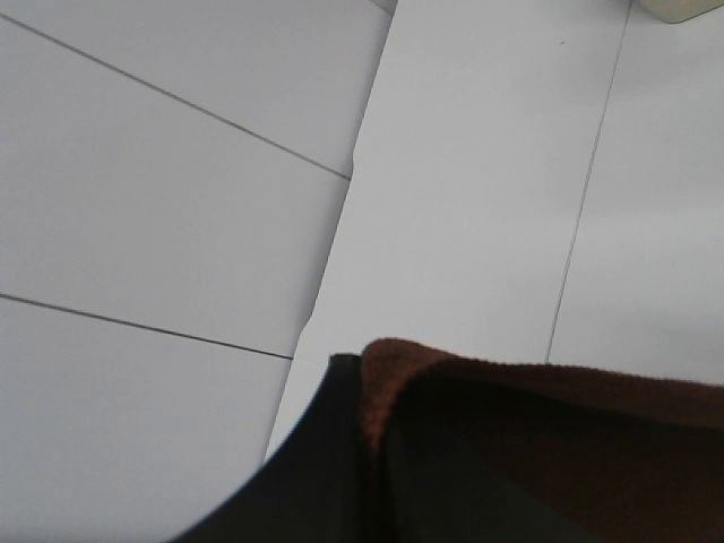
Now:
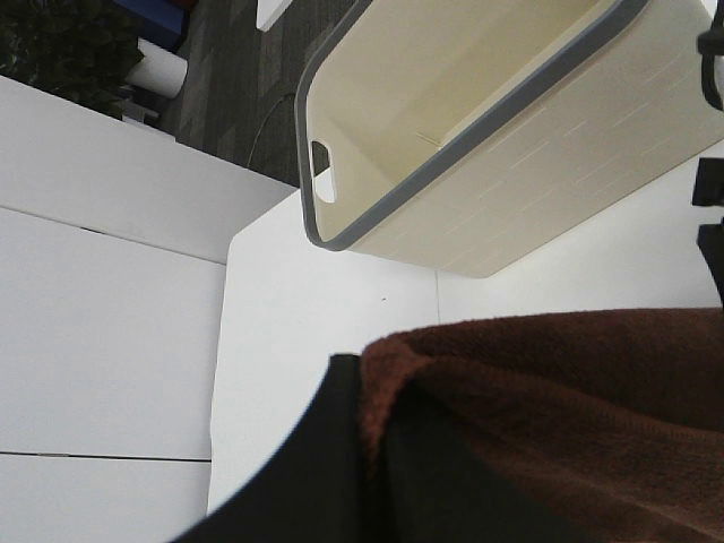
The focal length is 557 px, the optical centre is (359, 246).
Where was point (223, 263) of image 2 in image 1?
[388, 11]
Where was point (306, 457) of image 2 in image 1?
on the gripper
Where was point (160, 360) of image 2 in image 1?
[323, 83]
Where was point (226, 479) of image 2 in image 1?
[363, 190]
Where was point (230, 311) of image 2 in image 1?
[388, 58]
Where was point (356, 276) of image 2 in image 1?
[535, 24]
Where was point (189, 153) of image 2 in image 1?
out of view
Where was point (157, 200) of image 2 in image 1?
out of view
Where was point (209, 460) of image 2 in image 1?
[347, 178]
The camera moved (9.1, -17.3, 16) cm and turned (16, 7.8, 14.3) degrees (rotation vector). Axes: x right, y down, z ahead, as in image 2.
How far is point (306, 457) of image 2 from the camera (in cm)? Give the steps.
Same point in image 1: it moves with the camera, so can't triangulate
Depth by eye ≈ 7.8 cm
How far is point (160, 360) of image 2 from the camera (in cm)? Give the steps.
Same point in image 1: (323, 83)
Lens distortion: small
Corrected for the turn = (323, 83) rotated by (-16, -7.8, -14.3) degrees = (229, 263)
Disparity in y = 263 − 360 = -97 px
Pixels from centre = 263 − 246 = 17 px
Depth = (focal length × move down − pixels from centre × move ahead) / disparity = (557 × (-17.3) − 17 × 16) / (-97) = (-9636.1 − 272) / (-97) = -9908.1 / (-97) = 102.1 cm
